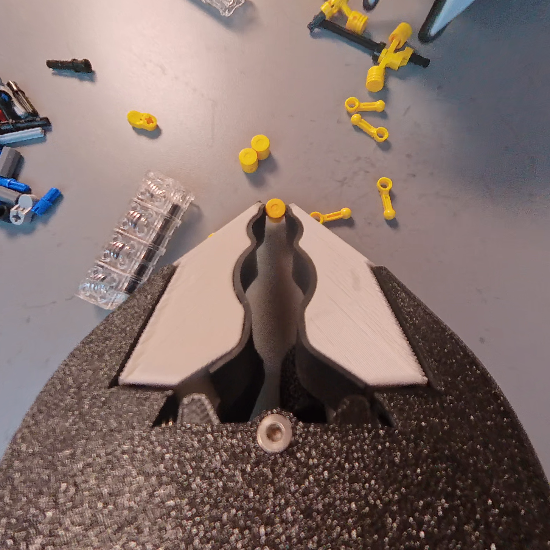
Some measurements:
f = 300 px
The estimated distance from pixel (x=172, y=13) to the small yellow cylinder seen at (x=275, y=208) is 5.9 in.
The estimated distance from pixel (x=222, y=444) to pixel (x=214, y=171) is 5.5 in.
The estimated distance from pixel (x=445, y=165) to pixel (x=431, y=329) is 4.9 in.
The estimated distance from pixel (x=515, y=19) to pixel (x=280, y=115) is 6.5 in.
